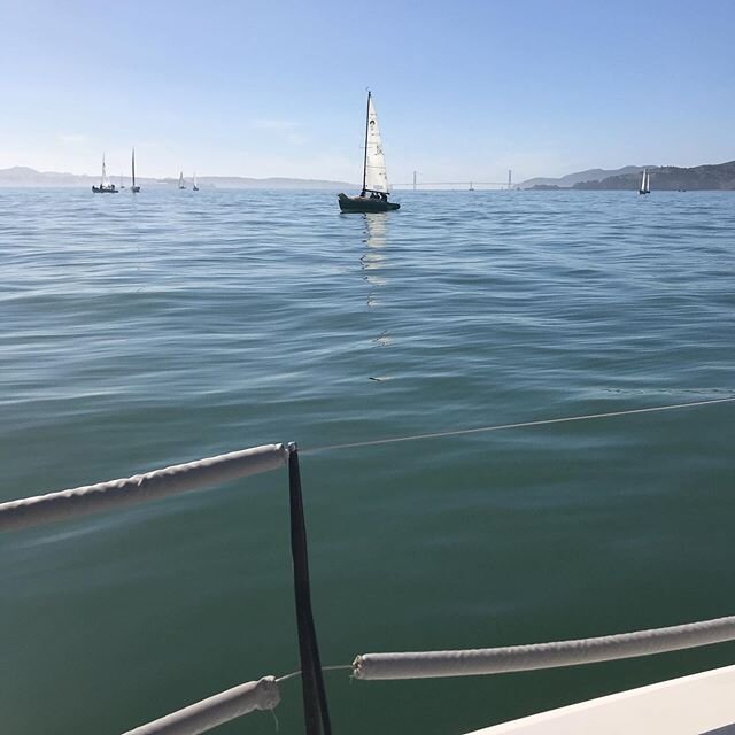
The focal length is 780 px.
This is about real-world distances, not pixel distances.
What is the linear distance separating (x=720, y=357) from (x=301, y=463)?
6099 mm

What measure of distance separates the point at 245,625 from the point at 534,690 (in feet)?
4.76

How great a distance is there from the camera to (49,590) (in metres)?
4.30

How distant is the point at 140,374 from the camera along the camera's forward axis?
8.72 metres

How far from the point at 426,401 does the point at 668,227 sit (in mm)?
33044

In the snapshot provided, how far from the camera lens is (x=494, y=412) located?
7.34m

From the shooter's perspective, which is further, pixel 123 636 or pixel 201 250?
pixel 201 250

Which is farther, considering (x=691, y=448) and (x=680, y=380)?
(x=680, y=380)

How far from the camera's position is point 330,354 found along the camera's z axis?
9.95 m

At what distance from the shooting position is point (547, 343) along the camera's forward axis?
10383 millimetres

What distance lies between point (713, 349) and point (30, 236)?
27.3m

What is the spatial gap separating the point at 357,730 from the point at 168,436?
12.8ft

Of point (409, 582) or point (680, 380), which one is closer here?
point (409, 582)

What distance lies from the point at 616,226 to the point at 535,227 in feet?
13.8

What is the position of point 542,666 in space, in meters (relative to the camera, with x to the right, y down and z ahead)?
(0.48, 0.82, 2.15)

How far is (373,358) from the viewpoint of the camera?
31.6 feet

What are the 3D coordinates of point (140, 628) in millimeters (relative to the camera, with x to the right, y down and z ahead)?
(-1143, 1317, 3938)

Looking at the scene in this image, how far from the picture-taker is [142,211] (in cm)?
5847

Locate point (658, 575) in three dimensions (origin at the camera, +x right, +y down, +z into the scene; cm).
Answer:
(164, 117, 440)

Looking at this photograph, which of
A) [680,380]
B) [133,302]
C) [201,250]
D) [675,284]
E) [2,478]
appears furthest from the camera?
[201,250]

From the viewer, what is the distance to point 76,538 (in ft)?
16.1

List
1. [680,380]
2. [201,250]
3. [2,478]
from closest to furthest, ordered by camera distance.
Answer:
1. [2,478]
2. [680,380]
3. [201,250]

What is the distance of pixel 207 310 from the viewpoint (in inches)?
518
